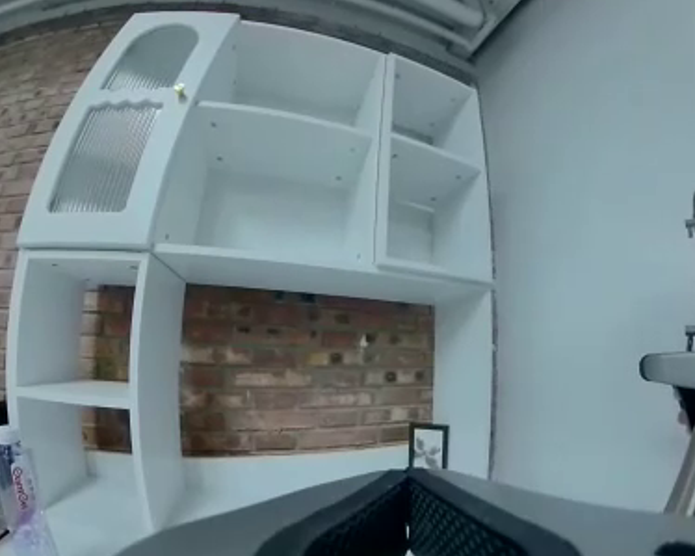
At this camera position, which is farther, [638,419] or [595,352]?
[595,352]

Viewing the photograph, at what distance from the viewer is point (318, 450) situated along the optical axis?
27.53 inches

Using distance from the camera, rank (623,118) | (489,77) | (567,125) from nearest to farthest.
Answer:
(623,118) < (567,125) < (489,77)

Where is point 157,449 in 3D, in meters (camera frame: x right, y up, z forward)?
(-0.368, -0.297, 0.424)

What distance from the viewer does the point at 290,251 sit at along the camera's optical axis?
752 millimetres

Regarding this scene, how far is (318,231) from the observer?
0.78 metres

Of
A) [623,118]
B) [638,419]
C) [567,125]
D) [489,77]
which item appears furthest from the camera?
[489,77]

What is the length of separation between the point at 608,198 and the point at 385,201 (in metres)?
0.65

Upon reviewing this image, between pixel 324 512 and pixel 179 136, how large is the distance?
0.63 meters

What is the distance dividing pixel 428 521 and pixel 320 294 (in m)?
0.75

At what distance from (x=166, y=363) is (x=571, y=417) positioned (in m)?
1.04

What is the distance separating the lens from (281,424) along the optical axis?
697 mm

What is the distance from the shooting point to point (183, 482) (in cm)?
52.4

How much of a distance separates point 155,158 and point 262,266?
0.28 m

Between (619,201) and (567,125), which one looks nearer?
(619,201)

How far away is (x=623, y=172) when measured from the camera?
0.54m

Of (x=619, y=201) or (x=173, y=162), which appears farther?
(x=619, y=201)

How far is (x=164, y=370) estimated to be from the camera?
0.51 m

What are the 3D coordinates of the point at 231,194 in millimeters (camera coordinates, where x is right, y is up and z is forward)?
(-312, 227, 747)

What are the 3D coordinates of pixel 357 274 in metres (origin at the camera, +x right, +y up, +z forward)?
(0.019, 0.008, 0.551)

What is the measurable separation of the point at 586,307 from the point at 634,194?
0.35 metres

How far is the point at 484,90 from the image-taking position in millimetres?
1186

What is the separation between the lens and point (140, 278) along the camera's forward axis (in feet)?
1.42
